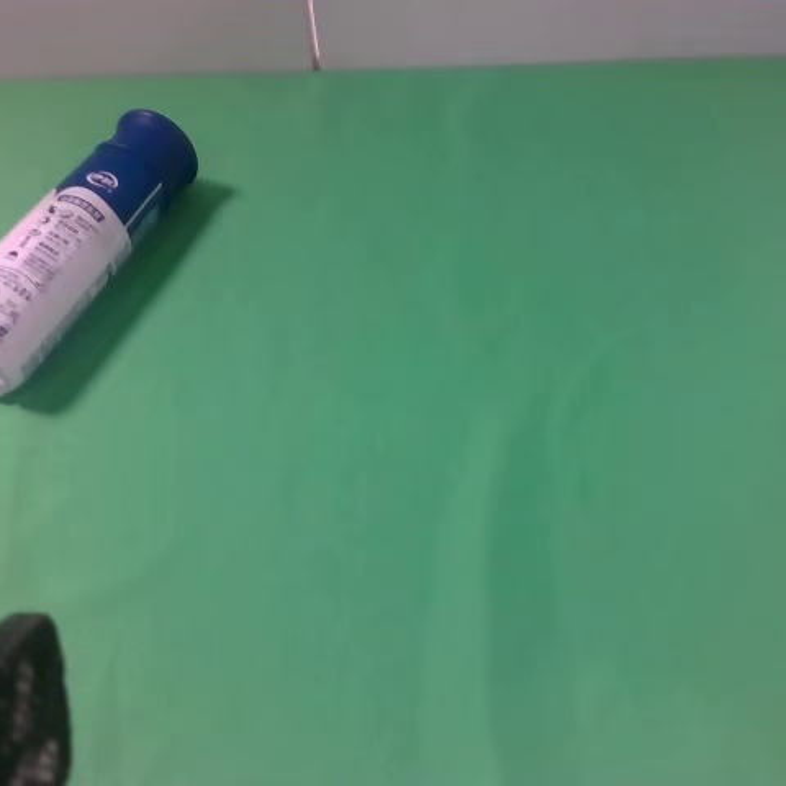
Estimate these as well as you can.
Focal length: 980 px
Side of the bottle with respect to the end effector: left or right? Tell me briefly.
Left.
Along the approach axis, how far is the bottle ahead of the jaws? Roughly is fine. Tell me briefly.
Around 14 in to go.
